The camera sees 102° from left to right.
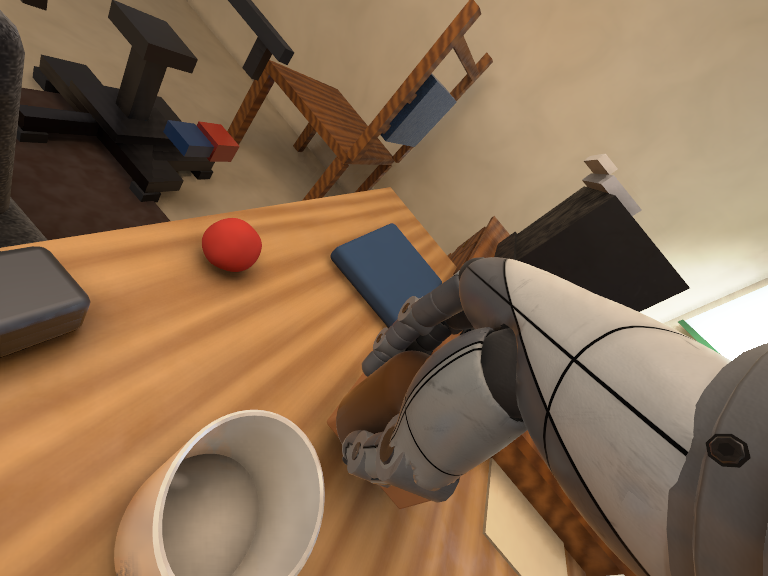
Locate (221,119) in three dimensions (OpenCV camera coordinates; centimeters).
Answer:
(-101.6, -105.4, 195.2)

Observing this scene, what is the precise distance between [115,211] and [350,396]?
4.569 feet

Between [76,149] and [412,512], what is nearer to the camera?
[412,512]

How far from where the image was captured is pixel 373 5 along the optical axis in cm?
207.3

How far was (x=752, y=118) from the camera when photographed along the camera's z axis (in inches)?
63.40

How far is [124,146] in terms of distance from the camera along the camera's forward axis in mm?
1201

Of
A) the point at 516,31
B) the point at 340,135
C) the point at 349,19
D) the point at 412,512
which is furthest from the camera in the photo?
the point at 349,19

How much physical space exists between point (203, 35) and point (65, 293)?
3.172 m

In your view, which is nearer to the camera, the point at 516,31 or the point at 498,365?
the point at 498,365

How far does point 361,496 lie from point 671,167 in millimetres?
2396

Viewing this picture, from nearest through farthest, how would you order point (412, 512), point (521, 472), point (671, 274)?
point (412, 512) < point (521, 472) < point (671, 274)

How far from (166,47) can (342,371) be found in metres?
1.326

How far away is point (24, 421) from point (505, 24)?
2.522m

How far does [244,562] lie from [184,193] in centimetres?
156.4

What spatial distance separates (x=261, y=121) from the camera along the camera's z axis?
2292mm

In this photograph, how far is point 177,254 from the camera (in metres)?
0.356

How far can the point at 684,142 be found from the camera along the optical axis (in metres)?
1.735

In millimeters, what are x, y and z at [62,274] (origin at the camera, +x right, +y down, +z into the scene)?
(-239, -10, 232)

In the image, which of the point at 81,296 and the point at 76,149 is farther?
the point at 76,149

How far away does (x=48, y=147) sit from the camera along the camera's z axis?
1.099 m

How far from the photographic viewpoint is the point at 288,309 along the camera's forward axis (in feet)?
1.391

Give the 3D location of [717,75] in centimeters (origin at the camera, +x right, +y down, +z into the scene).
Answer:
(171.6, -109.3, 160.6)

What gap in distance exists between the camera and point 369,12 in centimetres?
209.6
